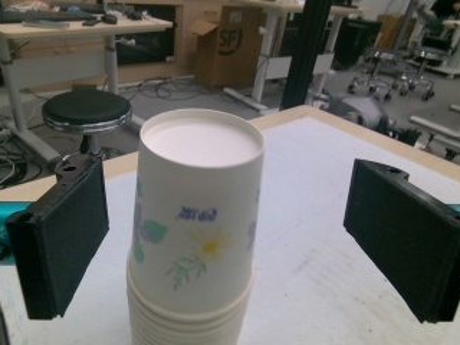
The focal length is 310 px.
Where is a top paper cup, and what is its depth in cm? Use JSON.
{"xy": [200, 209], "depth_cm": 12.0}
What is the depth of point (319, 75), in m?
2.777
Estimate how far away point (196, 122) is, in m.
0.150
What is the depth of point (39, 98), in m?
2.222
